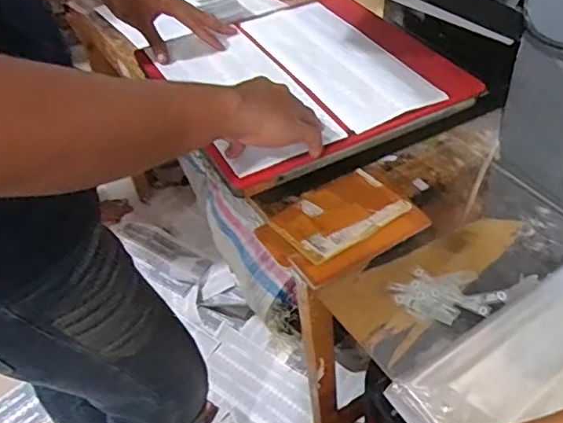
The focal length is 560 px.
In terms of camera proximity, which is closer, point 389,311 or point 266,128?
point 266,128

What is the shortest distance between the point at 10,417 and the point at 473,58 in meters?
1.366

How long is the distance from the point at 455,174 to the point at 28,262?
0.566 meters

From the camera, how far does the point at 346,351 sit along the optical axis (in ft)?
4.724

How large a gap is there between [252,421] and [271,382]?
10.6 centimetres

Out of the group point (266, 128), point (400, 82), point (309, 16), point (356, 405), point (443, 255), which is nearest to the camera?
point (266, 128)

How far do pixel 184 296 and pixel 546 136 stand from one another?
3.898ft

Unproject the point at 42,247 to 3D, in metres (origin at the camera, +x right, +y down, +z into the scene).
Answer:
(-0.253, 0.039, 0.634)

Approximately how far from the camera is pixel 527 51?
729 millimetres

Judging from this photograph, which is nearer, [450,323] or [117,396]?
[450,323]

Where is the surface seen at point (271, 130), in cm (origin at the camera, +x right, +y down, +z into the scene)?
(-0.9, -8.3, 58.4)

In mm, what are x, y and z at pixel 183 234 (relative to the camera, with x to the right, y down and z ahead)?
(-318, 78, 1908)

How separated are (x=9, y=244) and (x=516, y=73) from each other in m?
0.660

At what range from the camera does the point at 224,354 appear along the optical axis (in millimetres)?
1502

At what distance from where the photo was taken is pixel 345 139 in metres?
0.703

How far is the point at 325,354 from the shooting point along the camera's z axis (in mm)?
959

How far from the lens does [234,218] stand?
55.34 inches

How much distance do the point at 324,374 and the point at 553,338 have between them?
20.21 inches

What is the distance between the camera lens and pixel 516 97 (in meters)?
0.771

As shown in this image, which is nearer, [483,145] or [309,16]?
[483,145]

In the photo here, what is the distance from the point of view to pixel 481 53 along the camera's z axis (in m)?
0.995

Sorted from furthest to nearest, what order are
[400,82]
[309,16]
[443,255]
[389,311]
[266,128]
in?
[309,16], [400,82], [443,255], [389,311], [266,128]

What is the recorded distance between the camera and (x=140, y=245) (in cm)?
183.2
